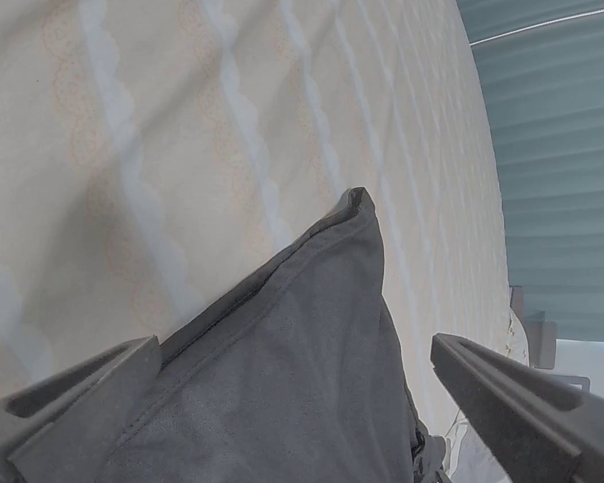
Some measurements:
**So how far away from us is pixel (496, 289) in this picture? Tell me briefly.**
Roughly 92.0 cm from the viewpoint.

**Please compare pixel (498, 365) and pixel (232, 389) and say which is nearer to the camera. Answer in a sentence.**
Pixel (498, 365) is nearer.

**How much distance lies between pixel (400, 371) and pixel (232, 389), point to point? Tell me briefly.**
Somewhere around 23.1 cm.

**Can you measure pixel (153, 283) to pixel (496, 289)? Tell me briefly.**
Straight line: 108.3 cm.

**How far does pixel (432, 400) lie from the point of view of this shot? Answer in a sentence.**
That's 45.9 cm.

